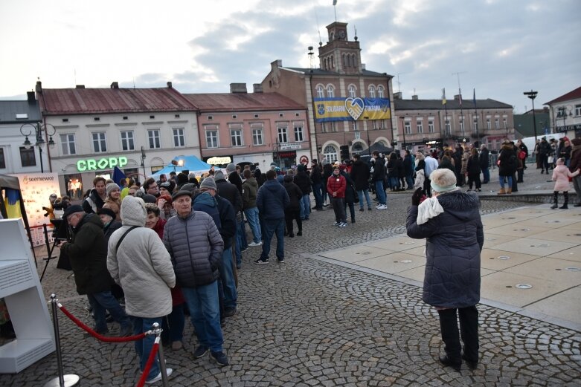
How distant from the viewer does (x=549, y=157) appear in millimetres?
21875

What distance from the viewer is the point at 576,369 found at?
3.54 metres

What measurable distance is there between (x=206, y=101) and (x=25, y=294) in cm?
3711

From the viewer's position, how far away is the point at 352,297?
19.1 ft

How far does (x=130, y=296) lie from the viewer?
13.0ft

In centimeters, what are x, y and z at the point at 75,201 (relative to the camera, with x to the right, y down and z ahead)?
(-1043, 40, 1983)

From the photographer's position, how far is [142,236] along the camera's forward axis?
390 cm

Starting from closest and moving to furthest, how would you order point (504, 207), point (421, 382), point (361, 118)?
1. point (421, 382)
2. point (504, 207)
3. point (361, 118)

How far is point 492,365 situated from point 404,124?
50598 mm

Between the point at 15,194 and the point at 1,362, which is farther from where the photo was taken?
the point at 15,194

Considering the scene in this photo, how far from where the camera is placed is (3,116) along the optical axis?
106 ft

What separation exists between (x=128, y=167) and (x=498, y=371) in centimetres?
3563

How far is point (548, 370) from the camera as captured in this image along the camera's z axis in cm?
356

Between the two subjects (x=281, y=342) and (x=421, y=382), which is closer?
(x=421, y=382)

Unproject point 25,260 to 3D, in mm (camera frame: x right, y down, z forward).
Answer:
(-3118, 788, 4812)

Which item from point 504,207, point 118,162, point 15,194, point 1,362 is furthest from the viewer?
point 118,162

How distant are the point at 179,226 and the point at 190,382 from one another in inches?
60.0

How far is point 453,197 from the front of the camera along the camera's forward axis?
361cm

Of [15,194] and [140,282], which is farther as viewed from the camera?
[15,194]

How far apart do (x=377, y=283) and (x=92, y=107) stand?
34.3 metres

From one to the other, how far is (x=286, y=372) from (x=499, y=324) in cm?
244

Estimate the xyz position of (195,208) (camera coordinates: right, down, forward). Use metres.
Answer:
(-1.33, 0.21, 5.69)

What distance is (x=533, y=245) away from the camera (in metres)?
7.47
